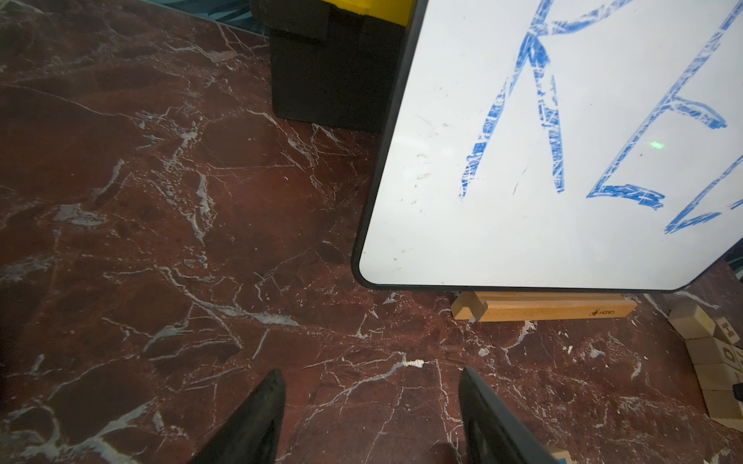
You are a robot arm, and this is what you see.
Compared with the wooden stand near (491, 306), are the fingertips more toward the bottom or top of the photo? The fingertips are closer to the bottom edge than the wooden stand near (491, 306).
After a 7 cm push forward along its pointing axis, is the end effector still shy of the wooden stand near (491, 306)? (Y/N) Y
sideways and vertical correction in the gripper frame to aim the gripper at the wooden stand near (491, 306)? To line the gripper up with the wooden stand near (491, 306) in its own frame, it should move 9.7 cm to the right and 5.8 cm down.
